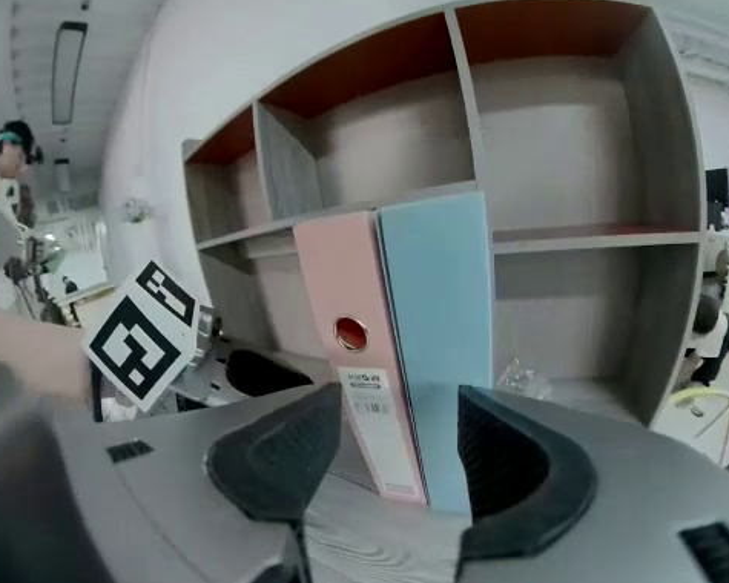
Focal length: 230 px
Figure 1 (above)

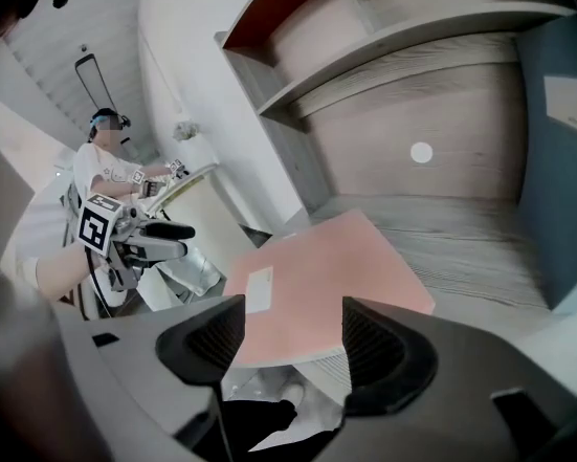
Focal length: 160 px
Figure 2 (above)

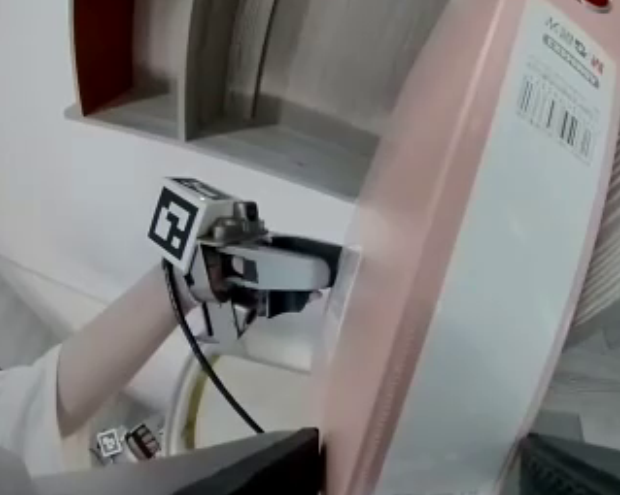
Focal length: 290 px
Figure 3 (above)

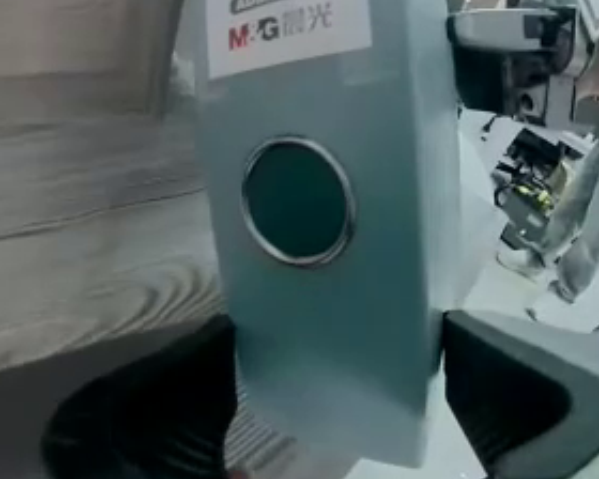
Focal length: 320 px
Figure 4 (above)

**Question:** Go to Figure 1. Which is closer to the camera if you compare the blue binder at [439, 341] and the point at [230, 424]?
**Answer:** The point at [230, 424].

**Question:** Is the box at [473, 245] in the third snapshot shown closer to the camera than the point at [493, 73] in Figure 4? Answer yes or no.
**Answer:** Yes.

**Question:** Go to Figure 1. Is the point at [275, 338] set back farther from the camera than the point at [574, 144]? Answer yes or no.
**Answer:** Yes.

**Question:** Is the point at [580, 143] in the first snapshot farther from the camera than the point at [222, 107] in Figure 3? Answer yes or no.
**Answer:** No.

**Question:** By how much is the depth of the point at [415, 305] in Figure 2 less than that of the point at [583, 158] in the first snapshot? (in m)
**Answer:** 0.06 metres.

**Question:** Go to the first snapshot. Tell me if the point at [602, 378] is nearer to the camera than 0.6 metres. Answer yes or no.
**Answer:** Yes.

